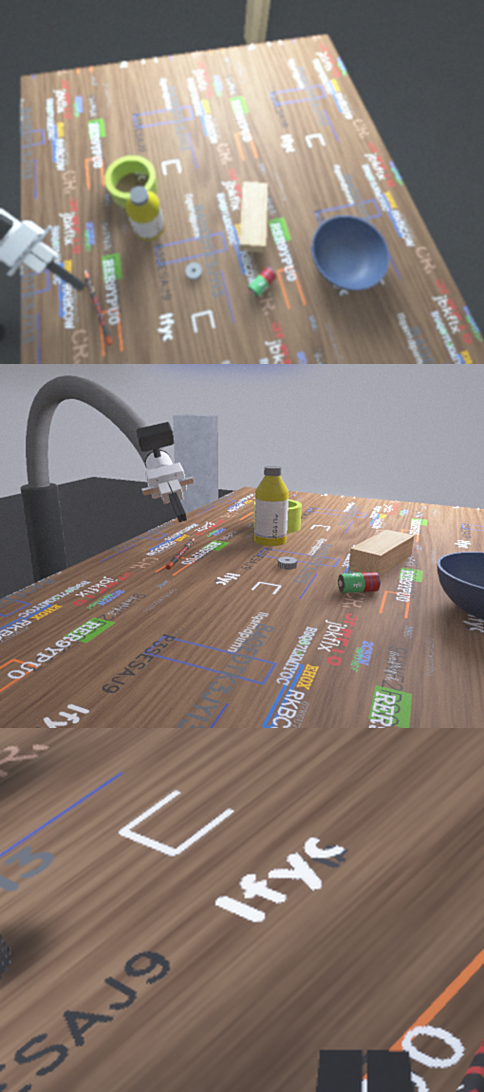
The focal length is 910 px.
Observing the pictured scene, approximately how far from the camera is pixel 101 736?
413mm

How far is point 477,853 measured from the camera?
27.5cm

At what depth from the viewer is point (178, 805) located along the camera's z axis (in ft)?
1.14

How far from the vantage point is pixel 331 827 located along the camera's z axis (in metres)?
0.31
